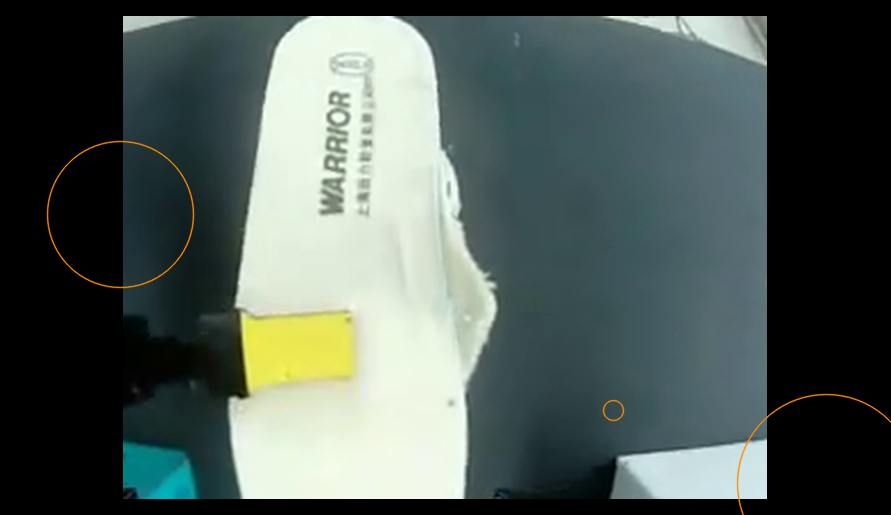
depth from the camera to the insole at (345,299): 6 inches
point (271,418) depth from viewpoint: 6 inches
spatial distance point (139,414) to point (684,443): 19 inches
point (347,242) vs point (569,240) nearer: point (347,242)
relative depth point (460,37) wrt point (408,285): 7 inches
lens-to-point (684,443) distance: 14 inches
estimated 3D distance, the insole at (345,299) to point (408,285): 1 inch
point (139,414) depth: 13 inches
